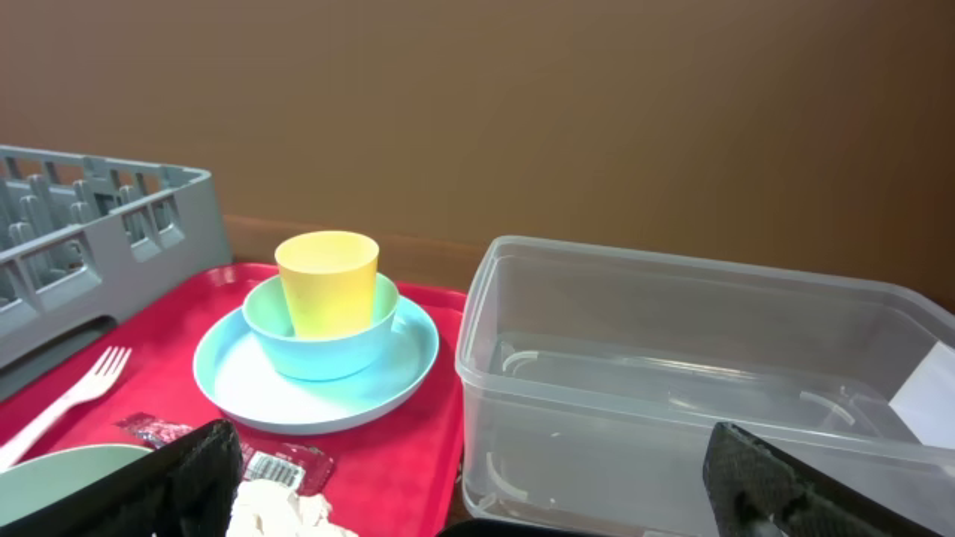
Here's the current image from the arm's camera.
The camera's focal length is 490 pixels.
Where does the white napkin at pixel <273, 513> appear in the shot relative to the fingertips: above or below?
below
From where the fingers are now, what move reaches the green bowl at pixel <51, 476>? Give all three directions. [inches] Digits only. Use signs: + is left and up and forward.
[8.2, -4.8, 3.9]
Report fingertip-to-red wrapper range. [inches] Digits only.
9.5
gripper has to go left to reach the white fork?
yes
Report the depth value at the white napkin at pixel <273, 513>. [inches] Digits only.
9.0
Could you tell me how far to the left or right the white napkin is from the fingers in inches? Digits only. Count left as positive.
3.8
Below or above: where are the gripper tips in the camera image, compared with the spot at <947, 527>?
above
